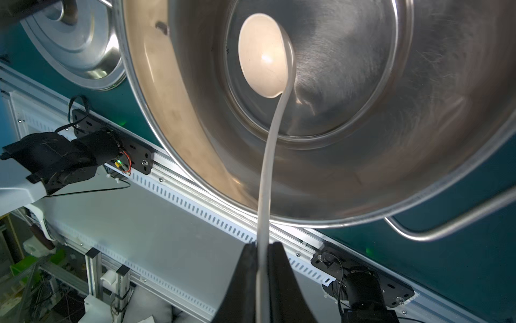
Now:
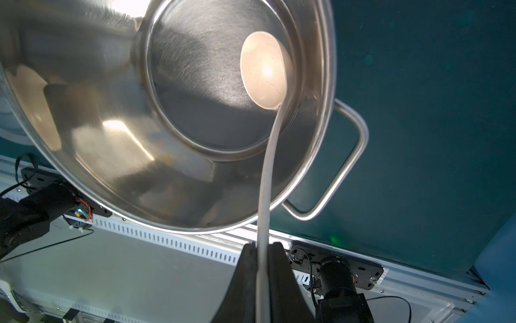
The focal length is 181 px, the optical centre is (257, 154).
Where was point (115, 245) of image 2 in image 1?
[146, 202]
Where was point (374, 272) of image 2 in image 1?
[403, 293]
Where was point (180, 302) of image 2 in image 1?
[194, 269]
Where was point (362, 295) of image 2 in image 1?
[393, 312]
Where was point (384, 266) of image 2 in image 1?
[416, 290]
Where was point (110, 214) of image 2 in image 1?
[149, 172]
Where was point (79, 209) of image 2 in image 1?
[119, 160]
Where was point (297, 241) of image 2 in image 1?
[329, 243]
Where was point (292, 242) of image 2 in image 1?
[324, 243]
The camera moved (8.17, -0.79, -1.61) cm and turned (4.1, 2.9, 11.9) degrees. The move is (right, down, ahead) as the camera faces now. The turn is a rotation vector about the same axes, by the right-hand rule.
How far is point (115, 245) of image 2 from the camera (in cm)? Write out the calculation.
Same point in image 1: (146, 202)
Lens distortion: small, but non-square pixels can throw off triangulation
Depth by eye ≈ 45.6 cm
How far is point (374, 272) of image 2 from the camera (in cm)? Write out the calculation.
Same point in image 1: (403, 293)
Lens distortion: small, but non-square pixels can throw off triangulation
Depth by eye ≈ 38.6 cm
